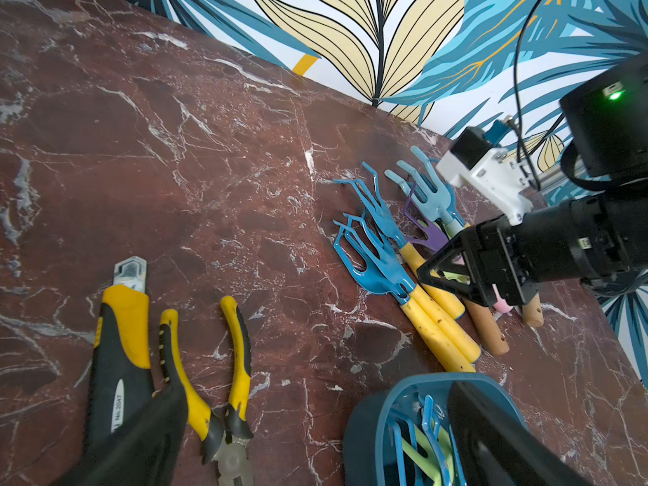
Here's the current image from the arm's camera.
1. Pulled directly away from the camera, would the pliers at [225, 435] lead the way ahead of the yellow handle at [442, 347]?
No.
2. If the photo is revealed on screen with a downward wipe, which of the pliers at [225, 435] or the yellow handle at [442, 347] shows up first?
The yellow handle.
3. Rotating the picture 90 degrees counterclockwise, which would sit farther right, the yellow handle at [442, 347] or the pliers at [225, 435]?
The pliers.
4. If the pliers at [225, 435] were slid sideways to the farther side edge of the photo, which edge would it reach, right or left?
Right.
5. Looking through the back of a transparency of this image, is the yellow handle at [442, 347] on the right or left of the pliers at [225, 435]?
Left.
